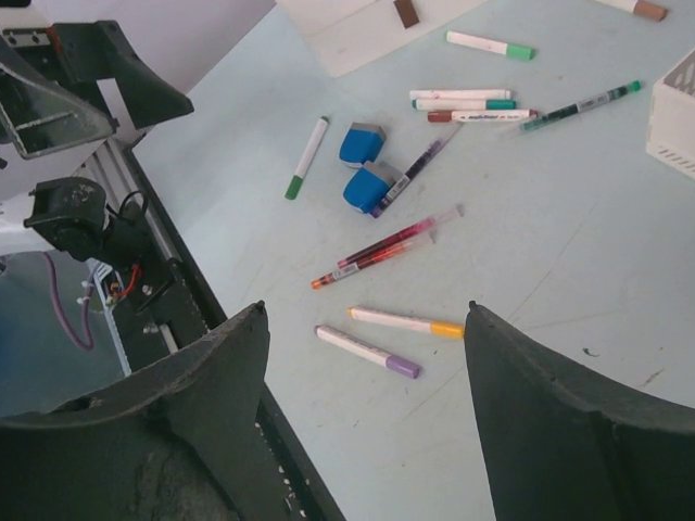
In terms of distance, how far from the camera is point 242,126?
708 mm

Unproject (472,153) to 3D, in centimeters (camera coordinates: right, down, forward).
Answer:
(13.6, -11.6, 50.1)

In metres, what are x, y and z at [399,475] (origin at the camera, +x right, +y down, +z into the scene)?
(0.045, 0.188, 0.405)

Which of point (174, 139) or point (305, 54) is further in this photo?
point (174, 139)

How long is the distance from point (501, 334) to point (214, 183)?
63.0 cm

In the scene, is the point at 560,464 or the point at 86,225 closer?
the point at 560,464

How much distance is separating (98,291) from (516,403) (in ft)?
2.40

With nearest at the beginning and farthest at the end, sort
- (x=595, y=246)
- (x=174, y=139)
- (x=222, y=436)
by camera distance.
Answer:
1. (x=222, y=436)
2. (x=595, y=246)
3. (x=174, y=139)

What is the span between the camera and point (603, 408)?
0.07 meters

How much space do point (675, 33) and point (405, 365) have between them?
423 millimetres

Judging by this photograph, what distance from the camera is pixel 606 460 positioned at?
5.9cm

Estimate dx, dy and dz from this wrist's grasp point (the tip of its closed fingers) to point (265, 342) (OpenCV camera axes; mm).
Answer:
(-31, 8, -6)

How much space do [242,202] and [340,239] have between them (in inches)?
6.94

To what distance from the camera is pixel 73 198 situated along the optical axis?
580mm

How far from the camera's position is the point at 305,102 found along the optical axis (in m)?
0.66

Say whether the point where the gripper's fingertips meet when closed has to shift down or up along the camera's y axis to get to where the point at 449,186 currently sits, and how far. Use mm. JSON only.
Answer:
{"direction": "up", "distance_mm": 97}

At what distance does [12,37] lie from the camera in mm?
387

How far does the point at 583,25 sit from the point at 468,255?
29.3 centimetres

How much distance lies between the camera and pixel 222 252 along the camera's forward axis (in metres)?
0.62

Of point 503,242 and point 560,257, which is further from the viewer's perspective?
point 503,242

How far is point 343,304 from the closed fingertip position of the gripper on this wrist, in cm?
35.3

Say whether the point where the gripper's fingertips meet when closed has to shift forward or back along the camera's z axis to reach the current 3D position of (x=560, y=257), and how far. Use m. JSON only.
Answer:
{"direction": "forward", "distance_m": 0.263}

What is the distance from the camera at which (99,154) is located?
87.0cm

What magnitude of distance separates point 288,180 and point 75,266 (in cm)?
40.1

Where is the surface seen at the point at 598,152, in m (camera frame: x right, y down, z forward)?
(0.241, -0.103, 0.435)

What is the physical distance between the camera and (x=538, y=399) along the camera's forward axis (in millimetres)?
83

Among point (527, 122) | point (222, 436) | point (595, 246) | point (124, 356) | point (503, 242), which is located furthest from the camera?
point (124, 356)
